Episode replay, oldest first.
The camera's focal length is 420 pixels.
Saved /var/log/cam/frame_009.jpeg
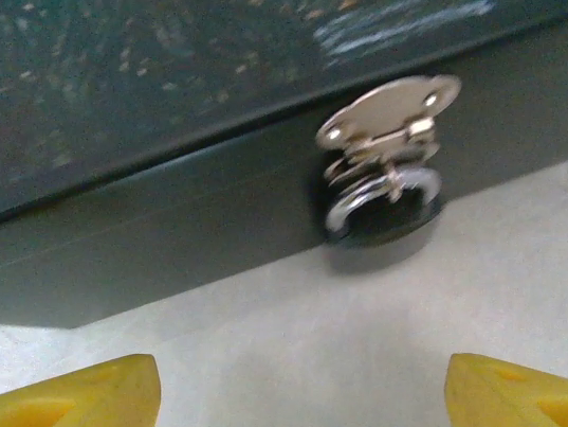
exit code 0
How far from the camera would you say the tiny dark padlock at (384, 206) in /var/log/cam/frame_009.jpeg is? Approximately 9.1 cm.
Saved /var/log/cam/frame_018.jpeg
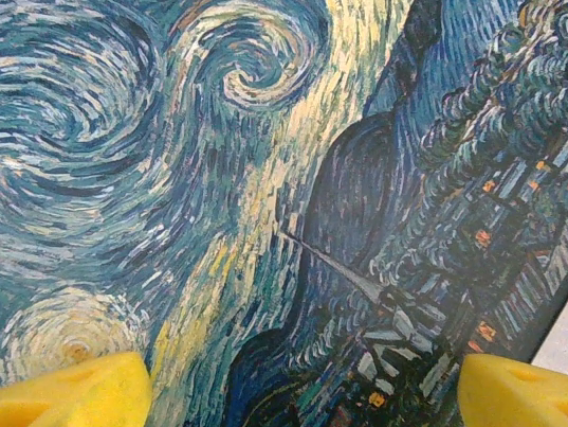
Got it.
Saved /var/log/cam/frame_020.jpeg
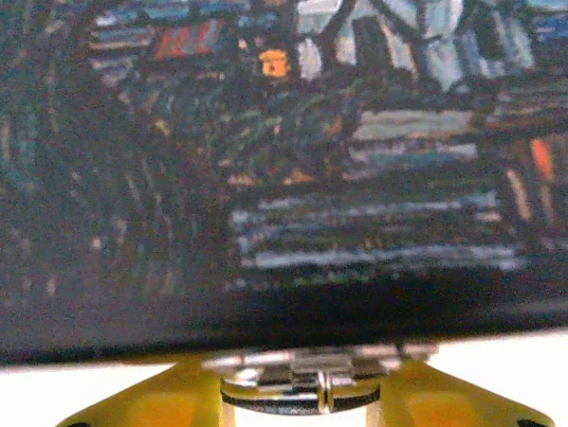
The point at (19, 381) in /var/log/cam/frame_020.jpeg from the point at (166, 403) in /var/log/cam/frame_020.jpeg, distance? Approximately 12.4 cm.
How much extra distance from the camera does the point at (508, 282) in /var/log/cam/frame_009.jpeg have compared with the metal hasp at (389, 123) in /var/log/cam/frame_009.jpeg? Approximately 5.6 cm.
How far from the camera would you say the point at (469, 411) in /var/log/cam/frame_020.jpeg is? Approximately 6.6 cm.
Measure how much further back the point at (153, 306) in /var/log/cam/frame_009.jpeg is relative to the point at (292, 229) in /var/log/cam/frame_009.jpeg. Approximately 3.1 cm.
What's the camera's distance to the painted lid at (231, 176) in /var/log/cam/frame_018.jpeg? Approximately 10.2 cm.
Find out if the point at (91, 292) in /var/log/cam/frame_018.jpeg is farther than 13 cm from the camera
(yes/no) No.
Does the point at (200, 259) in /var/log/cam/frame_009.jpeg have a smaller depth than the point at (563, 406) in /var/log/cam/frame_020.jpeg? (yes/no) Yes.
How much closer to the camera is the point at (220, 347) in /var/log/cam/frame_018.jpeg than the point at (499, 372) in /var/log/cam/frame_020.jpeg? 4.8 cm.
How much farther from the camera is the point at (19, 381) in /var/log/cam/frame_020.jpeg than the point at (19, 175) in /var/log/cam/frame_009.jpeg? 9.6 cm.
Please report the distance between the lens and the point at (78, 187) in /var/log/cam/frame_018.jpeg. Approximately 9.7 cm.
